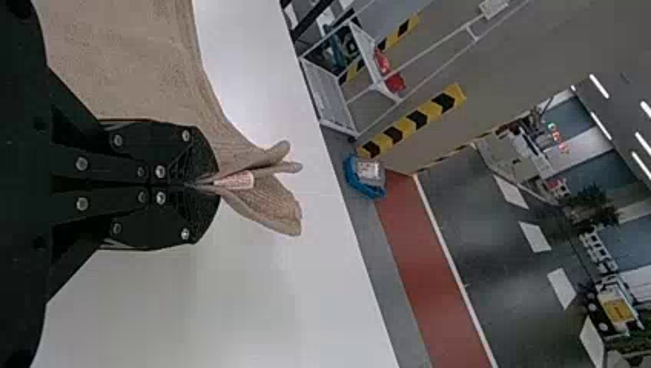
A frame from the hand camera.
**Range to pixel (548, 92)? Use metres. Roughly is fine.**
2.24 m

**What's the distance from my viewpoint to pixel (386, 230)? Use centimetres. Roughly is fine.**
222 cm

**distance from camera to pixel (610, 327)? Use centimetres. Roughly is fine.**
653 cm

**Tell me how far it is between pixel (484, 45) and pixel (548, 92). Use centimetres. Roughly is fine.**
73 cm

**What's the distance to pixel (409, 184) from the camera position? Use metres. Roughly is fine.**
2.92 m

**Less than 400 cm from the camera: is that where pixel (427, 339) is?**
yes

